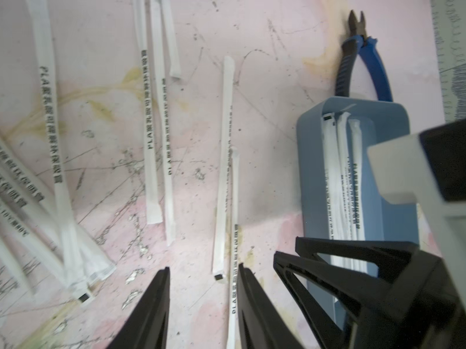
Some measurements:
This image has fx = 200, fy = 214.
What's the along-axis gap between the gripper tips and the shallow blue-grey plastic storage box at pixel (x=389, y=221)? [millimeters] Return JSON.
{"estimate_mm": 184}
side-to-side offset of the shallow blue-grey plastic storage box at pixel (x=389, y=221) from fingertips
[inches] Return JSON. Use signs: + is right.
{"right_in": 12}
